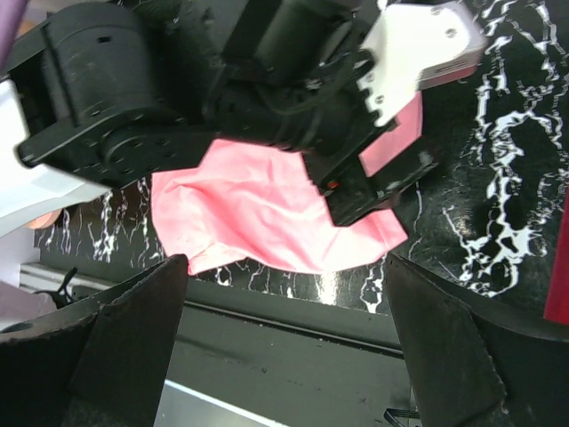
The point at [551, 230] or the point at [423, 114]: which one is farther away from the camera?
the point at [423, 114]

Estimate the true distance between the point at [357, 381] and the point at [213, 196]. Answer in meters.
Roughly 0.290 m.

Depth check: is the point at [219, 330] in front of the point at [357, 381] from the camera's point of view?
no

depth from camera for the point at [148, 100]
Answer in meters.
Estimated at 0.151 m.

For this image, determine the depth of the point at [444, 149]. Answer in meters.
About 0.359 m from the camera.

Judging from the image, how far is the point at [219, 330] from the point at [148, 100]? Answer in meters.
About 0.402 m.

How far is the point at [213, 196] from where the picture was taken? Answer in meters.
Close to 0.468 m.

